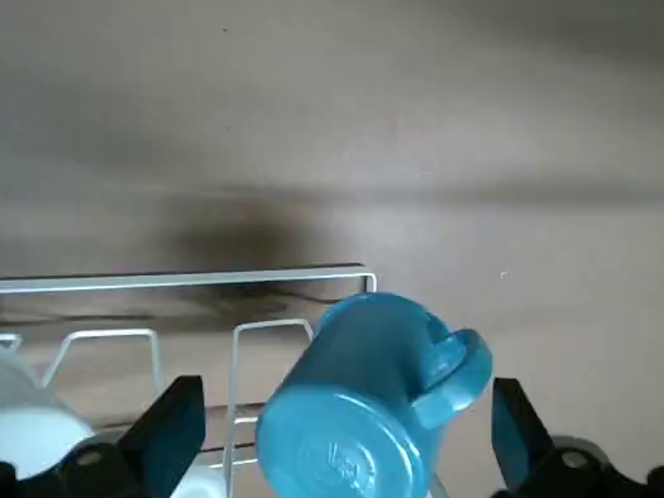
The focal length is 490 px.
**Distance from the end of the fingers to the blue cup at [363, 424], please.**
roughly 1.6 cm

